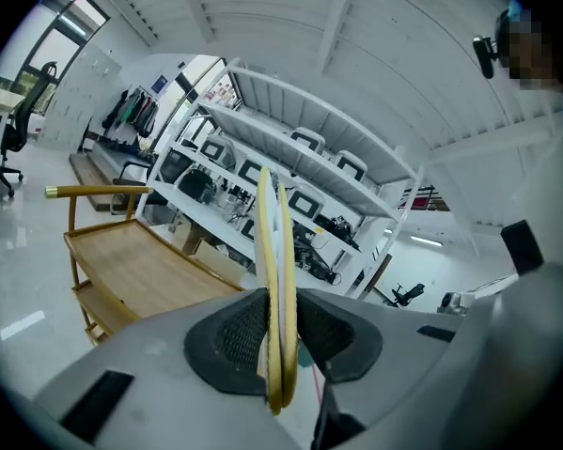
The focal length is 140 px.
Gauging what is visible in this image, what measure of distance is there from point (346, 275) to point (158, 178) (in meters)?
2.116

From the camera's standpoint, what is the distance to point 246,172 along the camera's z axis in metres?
0.998

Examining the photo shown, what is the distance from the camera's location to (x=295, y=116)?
1179mm

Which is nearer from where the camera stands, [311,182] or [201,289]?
[201,289]

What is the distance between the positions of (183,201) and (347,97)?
2.149 m

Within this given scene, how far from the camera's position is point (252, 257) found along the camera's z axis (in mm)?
977

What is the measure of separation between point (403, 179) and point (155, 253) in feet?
5.989

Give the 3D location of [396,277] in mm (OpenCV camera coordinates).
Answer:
(3812, 1776, 3881)

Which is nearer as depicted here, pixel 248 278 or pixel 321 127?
pixel 321 127

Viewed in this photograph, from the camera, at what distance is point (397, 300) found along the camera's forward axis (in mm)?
3347

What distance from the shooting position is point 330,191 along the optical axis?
1462 millimetres

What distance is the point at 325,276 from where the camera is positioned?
53.52 inches

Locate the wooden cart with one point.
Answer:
(139, 262)

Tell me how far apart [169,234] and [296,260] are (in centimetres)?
130.0

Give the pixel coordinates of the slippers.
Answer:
[277, 253]

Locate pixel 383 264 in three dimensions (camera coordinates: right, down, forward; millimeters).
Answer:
(3049, 1193, 3674)

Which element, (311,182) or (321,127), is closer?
(321,127)

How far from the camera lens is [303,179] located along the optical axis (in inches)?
61.67

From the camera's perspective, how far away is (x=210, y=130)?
15.768 ft
